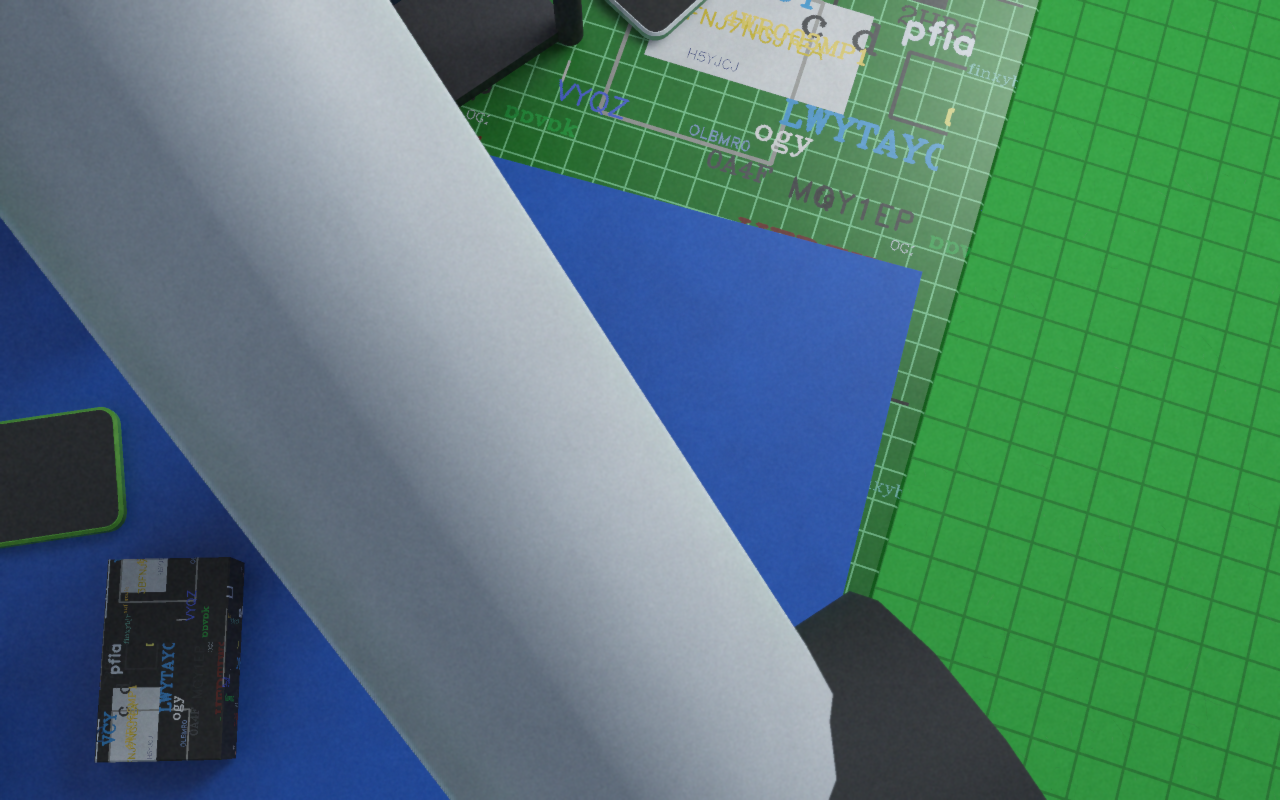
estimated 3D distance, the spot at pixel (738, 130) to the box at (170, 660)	42 centimeters
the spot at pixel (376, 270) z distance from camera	22 centimeters
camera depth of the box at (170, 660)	68 centimeters
